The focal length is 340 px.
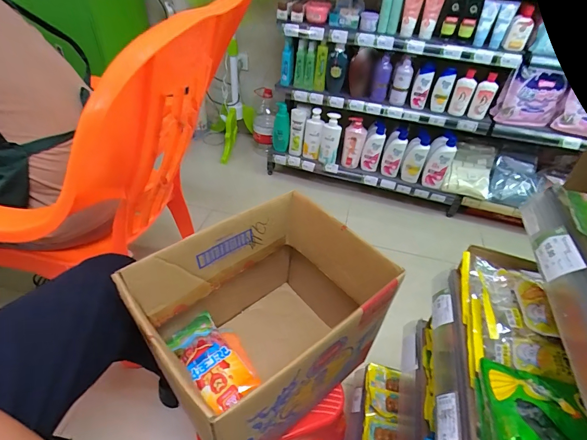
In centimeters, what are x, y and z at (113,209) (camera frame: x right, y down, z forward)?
(-34.3, -1.9, 63.9)

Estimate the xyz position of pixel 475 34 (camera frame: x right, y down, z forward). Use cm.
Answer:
(64.4, -65.5, 118.5)

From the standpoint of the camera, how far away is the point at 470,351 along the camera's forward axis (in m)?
0.465

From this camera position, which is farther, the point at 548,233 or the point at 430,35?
the point at 430,35

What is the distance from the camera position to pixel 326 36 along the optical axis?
136.5 centimetres

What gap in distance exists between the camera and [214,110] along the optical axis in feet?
5.451

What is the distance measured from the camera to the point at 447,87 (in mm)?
1319

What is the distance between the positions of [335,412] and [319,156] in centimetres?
113.3

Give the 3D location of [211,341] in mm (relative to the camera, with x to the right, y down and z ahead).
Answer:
(-150, 221, 611)

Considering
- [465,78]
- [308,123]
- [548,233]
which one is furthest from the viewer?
[308,123]

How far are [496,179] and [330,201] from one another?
2.344 ft

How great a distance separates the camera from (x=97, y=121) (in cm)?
40.5

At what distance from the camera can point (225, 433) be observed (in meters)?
0.387

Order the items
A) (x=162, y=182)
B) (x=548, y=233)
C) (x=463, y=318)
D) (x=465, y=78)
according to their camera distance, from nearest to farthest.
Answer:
(x=548, y=233) < (x=463, y=318) < (x=162, y=182) < (x=465, y=78)

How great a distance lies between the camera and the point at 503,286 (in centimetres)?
49.5

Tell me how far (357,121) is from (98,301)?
48.67 inches

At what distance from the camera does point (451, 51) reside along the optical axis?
4.036 feet

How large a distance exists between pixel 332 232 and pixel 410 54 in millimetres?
1059

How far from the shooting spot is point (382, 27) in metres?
1.311

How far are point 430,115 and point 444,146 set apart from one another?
5.59 inches

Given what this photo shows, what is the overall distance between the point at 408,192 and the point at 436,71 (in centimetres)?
50.3

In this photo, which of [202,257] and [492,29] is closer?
[202,257]

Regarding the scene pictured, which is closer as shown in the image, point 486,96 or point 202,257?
point 202,257
